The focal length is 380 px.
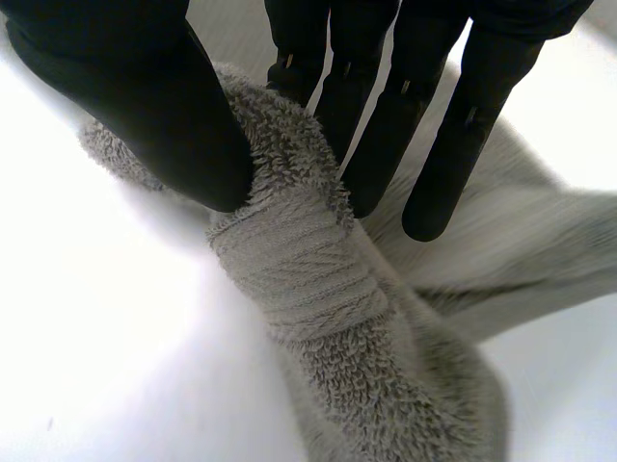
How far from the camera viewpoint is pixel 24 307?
152 millimetres

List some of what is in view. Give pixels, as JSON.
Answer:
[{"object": "towel", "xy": [308, 279]}]

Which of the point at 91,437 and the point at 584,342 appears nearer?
the point at 91,437

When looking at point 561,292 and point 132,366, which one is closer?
point 132,366

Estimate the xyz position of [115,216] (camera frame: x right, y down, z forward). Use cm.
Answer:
(-8.9, -0.5, 17.6)

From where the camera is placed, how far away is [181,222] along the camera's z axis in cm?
18.3

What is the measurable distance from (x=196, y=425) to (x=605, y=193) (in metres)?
0.315

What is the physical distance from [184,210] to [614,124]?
1.302ft

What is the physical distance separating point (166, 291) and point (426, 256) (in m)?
0.137

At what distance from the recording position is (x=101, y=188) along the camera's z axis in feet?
0.594

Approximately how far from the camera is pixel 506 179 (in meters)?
0.260

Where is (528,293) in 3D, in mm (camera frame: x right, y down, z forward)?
(126, 37, 213)

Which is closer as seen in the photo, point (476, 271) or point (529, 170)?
point (476, 271)

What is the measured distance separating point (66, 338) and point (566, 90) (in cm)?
44.8

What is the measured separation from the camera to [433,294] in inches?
7.86

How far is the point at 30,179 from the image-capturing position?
17.6cm

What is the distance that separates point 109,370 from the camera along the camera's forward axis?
0.481 ft

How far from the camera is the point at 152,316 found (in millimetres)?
160
